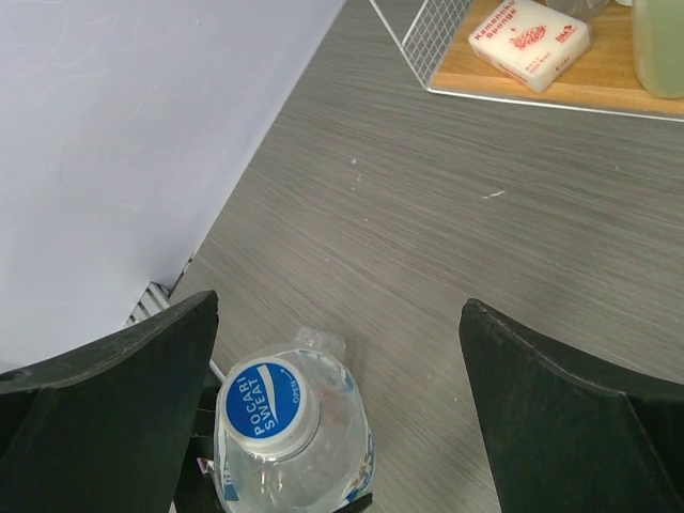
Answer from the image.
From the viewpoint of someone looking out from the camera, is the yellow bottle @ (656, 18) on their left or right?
Right.
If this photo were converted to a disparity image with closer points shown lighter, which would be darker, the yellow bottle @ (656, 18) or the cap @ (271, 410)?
The yellow bottle.
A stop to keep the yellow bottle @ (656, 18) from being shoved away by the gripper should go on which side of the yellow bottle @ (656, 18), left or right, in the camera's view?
Right.
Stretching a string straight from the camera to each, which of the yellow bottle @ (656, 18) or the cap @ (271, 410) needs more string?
The yellow bottle.
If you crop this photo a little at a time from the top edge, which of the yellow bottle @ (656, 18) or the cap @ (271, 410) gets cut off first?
The yellow bottle.
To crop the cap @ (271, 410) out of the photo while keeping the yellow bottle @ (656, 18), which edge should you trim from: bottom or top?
Bottom.
